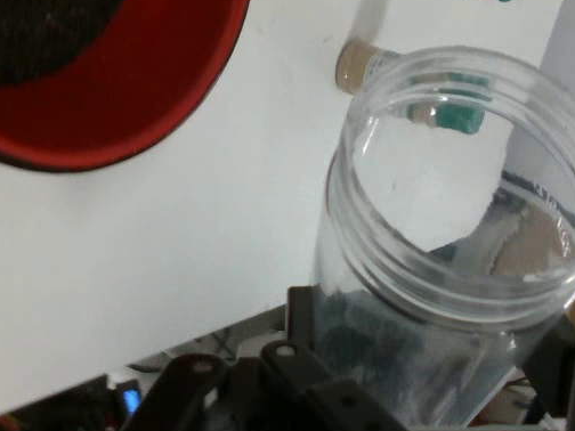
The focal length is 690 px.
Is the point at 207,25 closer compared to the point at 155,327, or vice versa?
the point at 207,25

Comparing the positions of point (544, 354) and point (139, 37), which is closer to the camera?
point (544, 354)

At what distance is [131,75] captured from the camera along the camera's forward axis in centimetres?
29.6

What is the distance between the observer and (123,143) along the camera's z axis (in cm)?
27.3

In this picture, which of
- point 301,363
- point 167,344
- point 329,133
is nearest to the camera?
point 301,363

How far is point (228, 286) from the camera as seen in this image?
0.476 m

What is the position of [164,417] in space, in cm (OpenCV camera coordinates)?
(-2.1, 3.6, 12.1)

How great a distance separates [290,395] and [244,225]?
0.339m

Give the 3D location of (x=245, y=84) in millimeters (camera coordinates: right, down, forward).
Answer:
(-25, -77, 412)

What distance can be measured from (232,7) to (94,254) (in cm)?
15.0

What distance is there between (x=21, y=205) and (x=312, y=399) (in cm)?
24.0

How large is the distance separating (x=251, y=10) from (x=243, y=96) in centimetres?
4.9

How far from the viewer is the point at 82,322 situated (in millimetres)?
376

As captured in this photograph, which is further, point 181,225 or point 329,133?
point 329,133

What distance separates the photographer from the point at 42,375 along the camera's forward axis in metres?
0.367

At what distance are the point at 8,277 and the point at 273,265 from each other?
0.724ft

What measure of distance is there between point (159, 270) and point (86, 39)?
15.9 cm

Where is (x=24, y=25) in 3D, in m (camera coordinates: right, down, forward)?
(-0.094, -0.068, 0.254)

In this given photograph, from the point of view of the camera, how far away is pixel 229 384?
0.470ft

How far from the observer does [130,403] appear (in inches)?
31.70

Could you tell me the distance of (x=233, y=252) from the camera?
46.5 cm

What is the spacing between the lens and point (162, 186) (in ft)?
1.269

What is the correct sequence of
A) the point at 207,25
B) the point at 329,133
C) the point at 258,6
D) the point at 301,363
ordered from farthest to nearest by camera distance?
the point at 329,133 > the point at 258,6 > the point at 207,25 > the point at 301,363
